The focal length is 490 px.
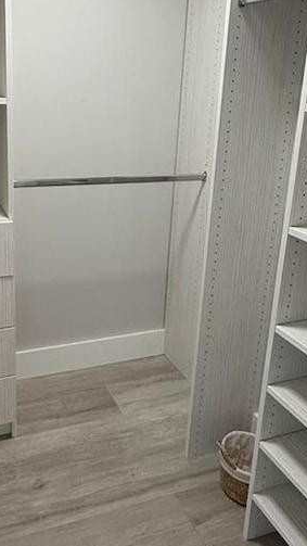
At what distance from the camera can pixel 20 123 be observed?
2084 mm

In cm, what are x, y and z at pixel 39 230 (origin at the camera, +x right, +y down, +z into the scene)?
(-55, -22, 230)

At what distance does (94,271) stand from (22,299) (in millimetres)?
392

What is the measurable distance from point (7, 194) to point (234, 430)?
1.36m

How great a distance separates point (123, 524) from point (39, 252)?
1.19m

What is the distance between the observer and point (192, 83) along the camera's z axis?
2.27 m

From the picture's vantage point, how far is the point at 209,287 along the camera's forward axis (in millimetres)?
1892

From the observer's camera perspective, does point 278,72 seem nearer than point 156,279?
Yes

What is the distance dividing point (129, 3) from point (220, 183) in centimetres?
103

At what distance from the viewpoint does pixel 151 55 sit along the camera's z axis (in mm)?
2242

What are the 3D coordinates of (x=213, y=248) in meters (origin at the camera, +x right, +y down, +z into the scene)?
(0.21, -0.11, 1.84)

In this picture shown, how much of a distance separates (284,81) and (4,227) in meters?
1.15

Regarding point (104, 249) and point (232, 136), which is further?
point (104, 249)

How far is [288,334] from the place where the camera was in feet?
4.88

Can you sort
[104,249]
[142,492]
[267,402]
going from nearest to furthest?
[267,402] < [142,492] < [104,249]

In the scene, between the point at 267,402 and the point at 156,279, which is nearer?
the point at 267,402

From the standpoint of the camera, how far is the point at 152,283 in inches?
107

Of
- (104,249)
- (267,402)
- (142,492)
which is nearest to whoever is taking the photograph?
(267,402)

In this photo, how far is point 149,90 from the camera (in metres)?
2.30

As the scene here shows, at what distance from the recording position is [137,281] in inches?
105

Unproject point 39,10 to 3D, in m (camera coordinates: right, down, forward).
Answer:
(-0.49, -1.14, 1.95)

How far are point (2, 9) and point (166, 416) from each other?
185 cm

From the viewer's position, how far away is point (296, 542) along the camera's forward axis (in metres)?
1.60
